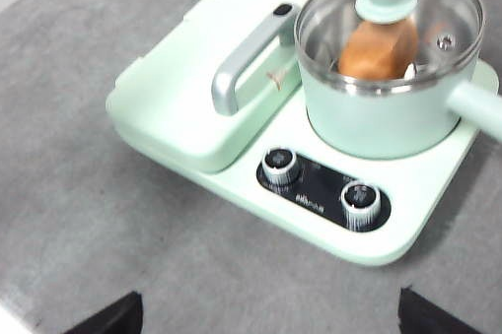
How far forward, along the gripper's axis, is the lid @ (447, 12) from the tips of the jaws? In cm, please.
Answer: 30.0 centimeters
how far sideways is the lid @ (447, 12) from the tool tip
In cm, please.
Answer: Right by 14.7 centimeters
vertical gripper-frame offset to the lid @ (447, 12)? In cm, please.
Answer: Up by 8.2 centimeters
